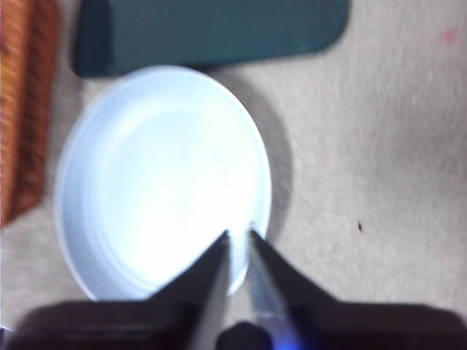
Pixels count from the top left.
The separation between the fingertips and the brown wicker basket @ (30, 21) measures 30.8 cm.
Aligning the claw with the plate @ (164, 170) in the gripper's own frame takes 6.3 cm to the left and 2.5 cm down.
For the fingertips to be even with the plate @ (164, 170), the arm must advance 15.3 cm.
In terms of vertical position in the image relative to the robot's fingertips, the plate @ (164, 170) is further up.
